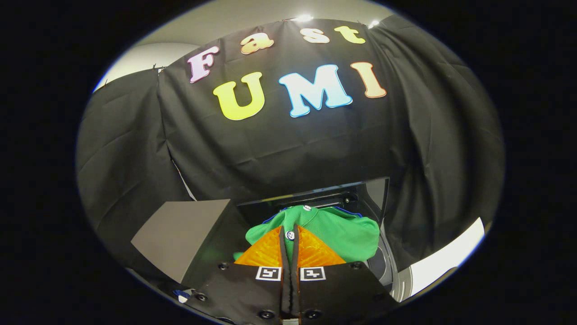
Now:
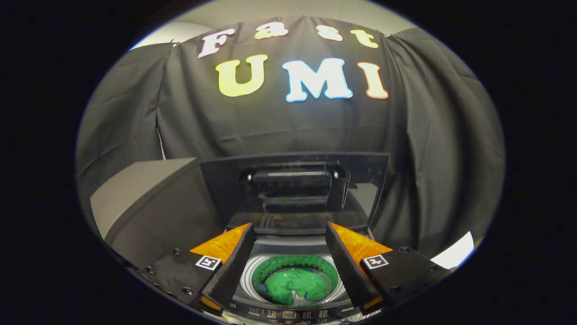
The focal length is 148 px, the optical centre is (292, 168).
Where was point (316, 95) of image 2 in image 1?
[318, 107]
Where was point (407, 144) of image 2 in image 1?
[412, 139]
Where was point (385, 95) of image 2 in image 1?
[383, 92]
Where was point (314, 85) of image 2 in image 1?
[314, 96]
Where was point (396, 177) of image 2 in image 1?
[406, 170]
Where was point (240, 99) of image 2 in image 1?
[247, 122]
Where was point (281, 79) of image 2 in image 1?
[282, 95]
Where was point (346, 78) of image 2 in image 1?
[343, 83]
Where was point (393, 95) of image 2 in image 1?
[391, 89]
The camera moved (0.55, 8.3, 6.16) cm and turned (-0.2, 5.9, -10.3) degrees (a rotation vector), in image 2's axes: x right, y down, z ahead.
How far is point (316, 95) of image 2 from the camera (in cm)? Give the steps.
Same point in image 1: (318, 107)
Lens distortion: too large to triangulate
Depth ≈ 71.2 cm
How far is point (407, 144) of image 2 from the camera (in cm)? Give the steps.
Same point in image 1: (412, 139)
Lens distortion: too large to triangulate
Depth ≈ 63.8 cm
